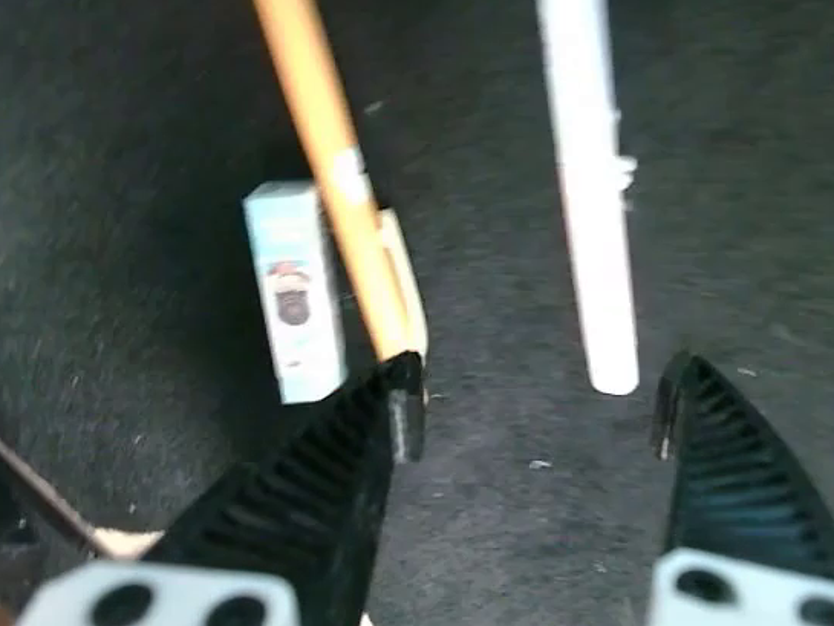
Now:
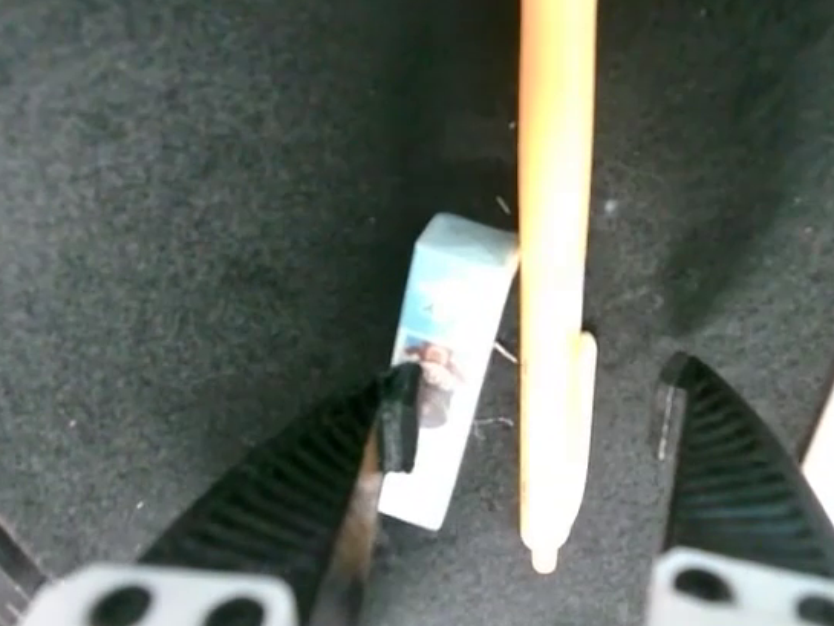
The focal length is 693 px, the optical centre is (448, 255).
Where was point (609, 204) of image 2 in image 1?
[368, 108]
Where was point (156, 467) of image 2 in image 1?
[139, 403]
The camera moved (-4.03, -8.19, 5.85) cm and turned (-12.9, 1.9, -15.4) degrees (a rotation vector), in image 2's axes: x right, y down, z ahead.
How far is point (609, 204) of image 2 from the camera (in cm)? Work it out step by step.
Match in image 1: (368, 108)
Lens distortion: small
Corrected for the turn = (368, 108) rotated by (12.9, -1.9, 15.4) degrees = (405, -87)
Disparity in y = -87 - 204 = -291 px
Pixels from centre = -87 - 255 = -342 px
Depth = (focal length * move down - pixels from centre * move ahead) / disparity = (693 * (-8.19) - (-342) * 5.85) / (-291) = (-5675.67 - (-2000.7)) / (-291) = -3674.97 / (-291) = 12.6 cm
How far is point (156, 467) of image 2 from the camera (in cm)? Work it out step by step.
Match in image 1: (139, 403)
Lens distortion: small
Corrected for the turn = (139, 403) rotated by (12.9, -1.9, 15.4) degrees = (106, 157)
Disparity in y = 157 - 467 = -310 px
Pixels from centre = 157 - 255 = -98 px
Depth = (focal length * move down - pixels from centre * move ahead) / disparity = (693 * (-8.19) - (-98) * 5.85) / (-310) = (-5675.67 - (-573.3)) / (-310) = -5102.37 / (-310) = 16.5 cm
